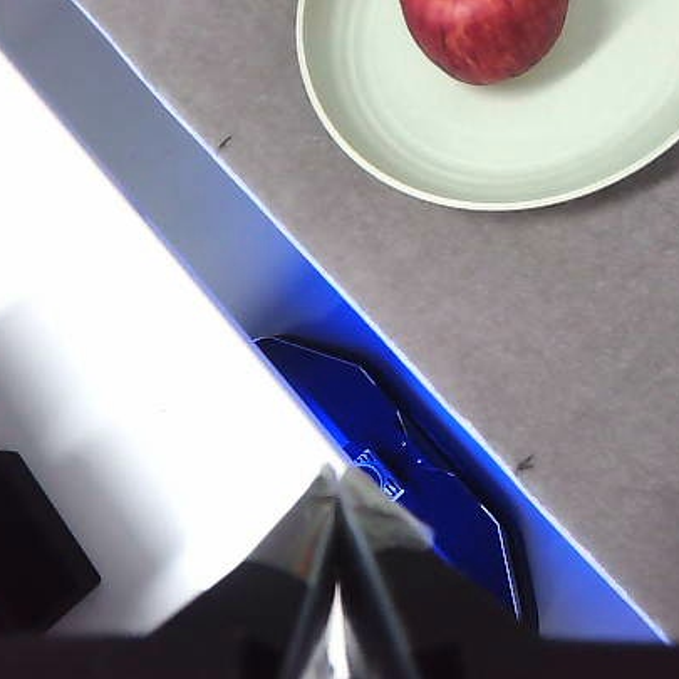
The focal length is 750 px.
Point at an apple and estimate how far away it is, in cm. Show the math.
Pixel: (482, 9)
Edge pixels: (403, 15), (565, 15)
Size in pixels = 565 − 403 = 162 px
Real size ≈ 6.7 cm
Distance = focal length × real size ÷ size in pixels = 750 × 6.7 ÷ 162 = 31.0 cm
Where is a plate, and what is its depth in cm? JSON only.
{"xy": [629, 86], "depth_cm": 34.1}
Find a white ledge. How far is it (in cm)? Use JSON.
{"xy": [44, 366], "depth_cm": 39.5}
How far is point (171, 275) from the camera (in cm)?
38.2
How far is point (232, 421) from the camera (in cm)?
36.1
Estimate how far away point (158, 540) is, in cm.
36.4
